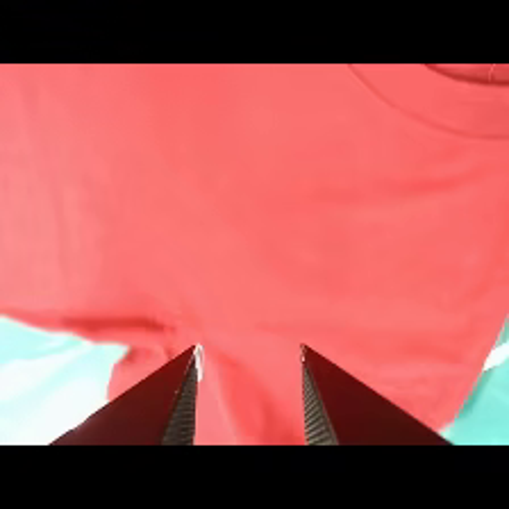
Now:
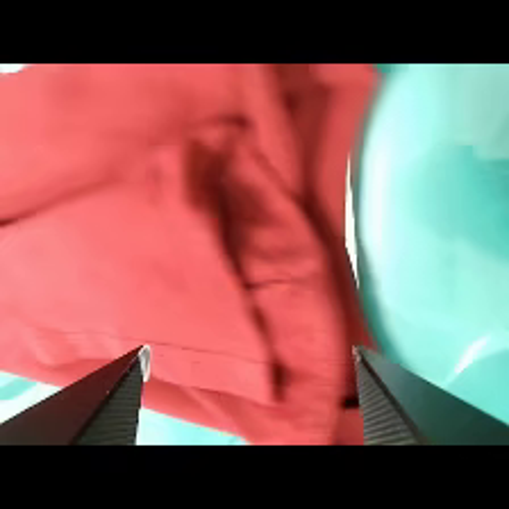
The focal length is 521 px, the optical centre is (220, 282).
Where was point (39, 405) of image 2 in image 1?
on the gripper
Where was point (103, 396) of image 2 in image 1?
on the gripper
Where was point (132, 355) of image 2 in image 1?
on the gripper
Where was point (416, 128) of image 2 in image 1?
out of view
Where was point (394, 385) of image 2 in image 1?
on the gripper
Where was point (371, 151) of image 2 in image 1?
out of view
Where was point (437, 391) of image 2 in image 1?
on the gripper
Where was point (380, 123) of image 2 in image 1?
out of view
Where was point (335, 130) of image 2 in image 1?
out of view
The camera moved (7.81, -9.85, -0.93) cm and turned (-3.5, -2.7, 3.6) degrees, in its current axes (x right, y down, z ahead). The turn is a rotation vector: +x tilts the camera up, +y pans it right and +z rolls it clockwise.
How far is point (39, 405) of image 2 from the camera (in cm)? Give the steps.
Match in image 1: it moves with the camera, so can't triangulate
Estimated depth ~ 12.4 cm
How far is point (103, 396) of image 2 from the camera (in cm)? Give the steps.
Match in image 1: it moves with the camera, so can't triangulate
Estimated depth ~ 13.1 cm
